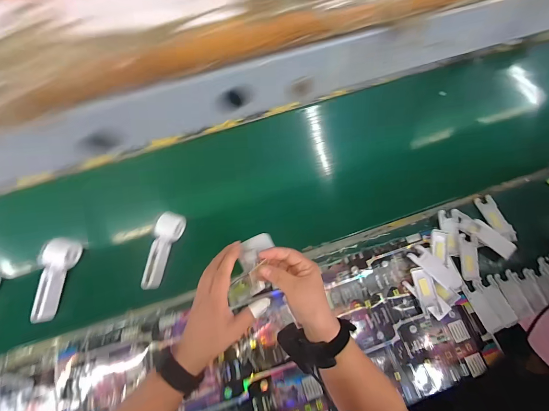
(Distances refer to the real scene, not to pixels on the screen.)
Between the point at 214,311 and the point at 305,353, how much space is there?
0.148 metres

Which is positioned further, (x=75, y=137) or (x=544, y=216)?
(x=544, y=216)

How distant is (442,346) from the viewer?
0.553 meters

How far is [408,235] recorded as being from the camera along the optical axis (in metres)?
0.634

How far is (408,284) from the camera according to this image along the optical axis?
593 mm

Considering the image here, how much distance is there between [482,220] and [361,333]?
0.400m

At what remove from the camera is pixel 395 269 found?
614 millimetres

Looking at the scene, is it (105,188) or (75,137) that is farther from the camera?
(105,188)

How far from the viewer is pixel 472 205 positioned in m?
0.646

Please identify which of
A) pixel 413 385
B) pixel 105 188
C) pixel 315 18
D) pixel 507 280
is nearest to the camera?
pixel 315 18

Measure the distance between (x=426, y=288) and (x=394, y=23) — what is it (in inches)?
23.48

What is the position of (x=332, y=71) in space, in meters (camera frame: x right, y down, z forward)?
(0.028, -0.065, 0.131)

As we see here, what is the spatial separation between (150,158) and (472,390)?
125.5 centimetres

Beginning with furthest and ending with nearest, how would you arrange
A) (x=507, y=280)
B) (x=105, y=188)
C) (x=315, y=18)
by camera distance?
(x=105, y=188) > (x=507, y=280) > (x=315, y=18)

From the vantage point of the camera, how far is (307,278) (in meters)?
0.358

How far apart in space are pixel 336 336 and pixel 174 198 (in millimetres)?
1052

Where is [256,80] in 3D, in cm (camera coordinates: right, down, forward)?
(-0.8, -5.6, 12.3)

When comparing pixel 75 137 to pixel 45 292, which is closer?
pixel 75 137

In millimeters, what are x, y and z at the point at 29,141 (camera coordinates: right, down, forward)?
(-98, -26, 114)

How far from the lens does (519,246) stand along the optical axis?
58.8 centimetres

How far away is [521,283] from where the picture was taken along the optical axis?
0.579 meters

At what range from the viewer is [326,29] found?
10.9 cm

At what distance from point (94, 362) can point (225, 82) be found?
686 mm
